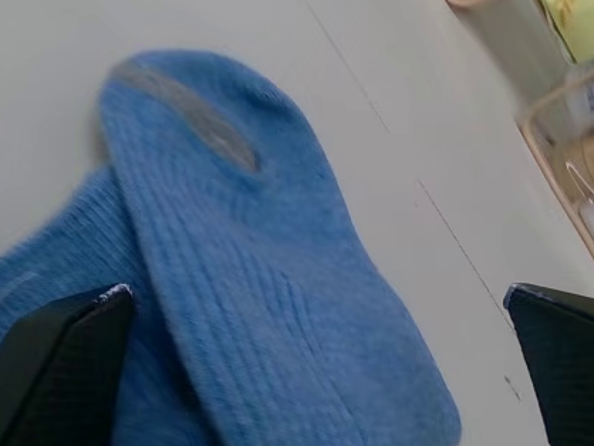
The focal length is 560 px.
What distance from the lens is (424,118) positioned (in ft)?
0.79

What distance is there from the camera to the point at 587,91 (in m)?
0.29

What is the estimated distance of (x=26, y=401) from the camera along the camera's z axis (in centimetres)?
6.0

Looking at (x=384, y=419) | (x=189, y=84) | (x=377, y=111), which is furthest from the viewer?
(x=377, y=111)

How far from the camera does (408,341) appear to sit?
5.38 inches

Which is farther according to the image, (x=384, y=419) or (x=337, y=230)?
(x=337, y=230)

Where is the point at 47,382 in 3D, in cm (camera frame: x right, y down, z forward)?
(-3.0, 1.9, 6.4)

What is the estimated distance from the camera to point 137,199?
10.2 cm

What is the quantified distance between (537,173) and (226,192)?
23.6cm

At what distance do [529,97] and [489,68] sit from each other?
4.7 cm

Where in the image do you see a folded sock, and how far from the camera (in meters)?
(249, 374), 0.084 meters

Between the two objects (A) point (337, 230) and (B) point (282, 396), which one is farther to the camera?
(A) point (337, 230)

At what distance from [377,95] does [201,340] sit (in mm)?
158

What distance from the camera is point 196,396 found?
86 millimetres

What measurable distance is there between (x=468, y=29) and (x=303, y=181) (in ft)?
0.71

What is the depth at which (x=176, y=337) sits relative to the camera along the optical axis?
8.5 centimetres

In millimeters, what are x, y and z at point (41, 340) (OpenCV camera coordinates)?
(-33, 15, 70)

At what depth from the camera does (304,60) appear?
0.636 feet
